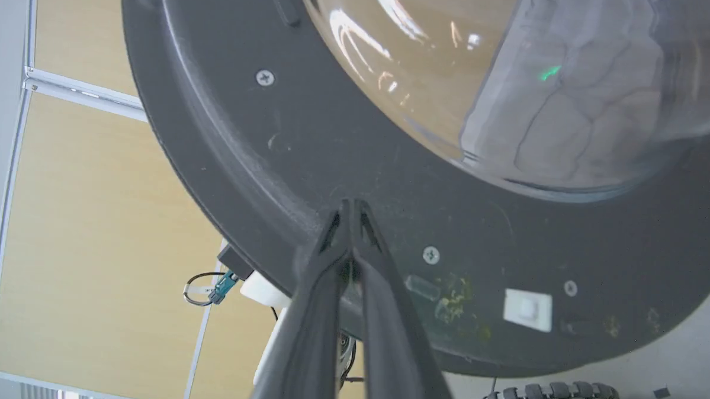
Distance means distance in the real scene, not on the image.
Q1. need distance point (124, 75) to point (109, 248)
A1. About 521 millimetres

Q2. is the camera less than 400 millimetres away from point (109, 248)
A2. No

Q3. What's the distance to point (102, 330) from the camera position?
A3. About 878 millimetres

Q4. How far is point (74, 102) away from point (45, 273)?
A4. About 519 millimetres

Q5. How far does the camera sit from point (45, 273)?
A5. About 821 millimetres

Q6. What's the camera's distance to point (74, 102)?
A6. About 785 millimetres

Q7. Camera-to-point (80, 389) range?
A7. About 869 millimetres

